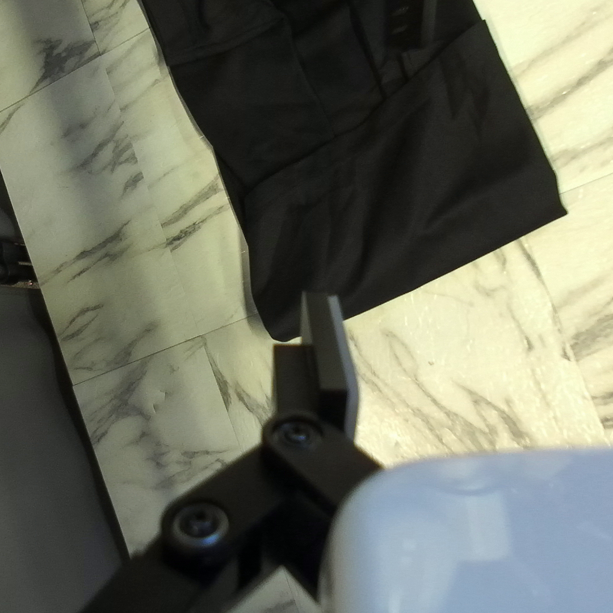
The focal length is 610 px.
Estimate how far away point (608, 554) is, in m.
0.064
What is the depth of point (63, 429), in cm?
64.0
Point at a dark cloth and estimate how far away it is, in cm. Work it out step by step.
Location: (386, 169)
Edge pixels: (219, 168), (501, 62)
Size in the image = sqrt((501 - 219)^2 + (168 - 62)^2) = 301 px
Physical size ≈ 25.9 cm
Depth = focal length * physical size / size in the image = 610 * 25.9 / 301 = 52.5 cm
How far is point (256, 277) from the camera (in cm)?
56.4
